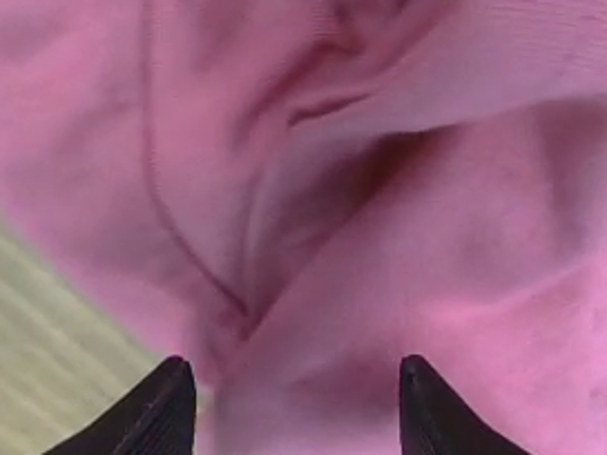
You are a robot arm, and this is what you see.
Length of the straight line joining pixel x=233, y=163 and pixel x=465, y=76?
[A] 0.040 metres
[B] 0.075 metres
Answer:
[A] 0.040 metres
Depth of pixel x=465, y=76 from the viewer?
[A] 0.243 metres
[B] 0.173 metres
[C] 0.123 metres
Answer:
[C] 0.123 metres
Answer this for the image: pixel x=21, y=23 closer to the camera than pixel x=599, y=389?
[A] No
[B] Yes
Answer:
[B] Yes
